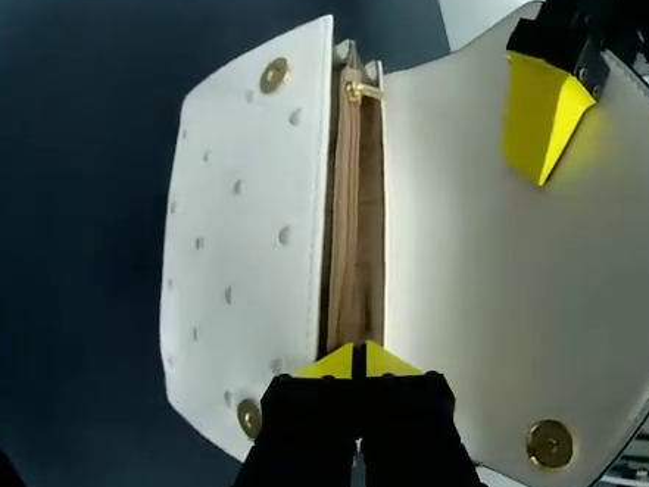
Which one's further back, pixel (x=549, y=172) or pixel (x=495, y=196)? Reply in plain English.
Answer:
pixel (x=495, y=196)
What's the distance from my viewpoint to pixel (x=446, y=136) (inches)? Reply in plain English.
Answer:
It's roughly 5.0 in from the lens.
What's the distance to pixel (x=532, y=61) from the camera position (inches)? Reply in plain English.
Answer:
That's 2.6 in.
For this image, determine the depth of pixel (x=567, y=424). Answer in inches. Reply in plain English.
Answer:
The camera is 2.6 in from pixel (x=567, y=424).
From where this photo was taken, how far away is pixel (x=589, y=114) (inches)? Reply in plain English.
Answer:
2.6 in, roughly.
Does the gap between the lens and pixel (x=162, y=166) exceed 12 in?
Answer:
No.
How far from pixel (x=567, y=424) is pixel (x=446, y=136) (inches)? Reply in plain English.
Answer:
Straight line: 5.1 in.
